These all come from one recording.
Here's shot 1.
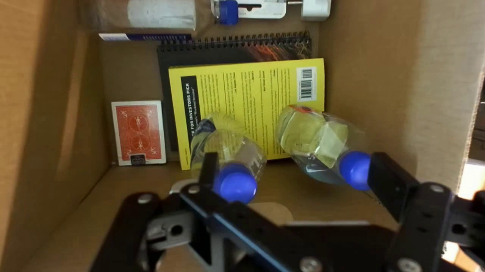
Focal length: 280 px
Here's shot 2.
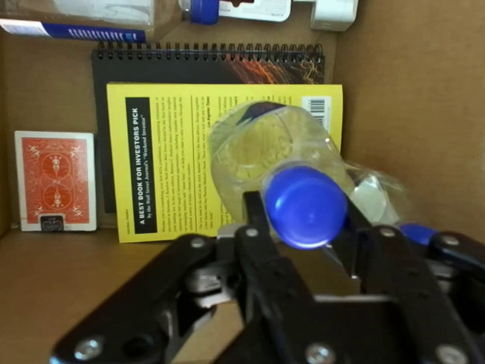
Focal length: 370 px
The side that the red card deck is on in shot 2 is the left.
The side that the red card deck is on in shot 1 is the left.
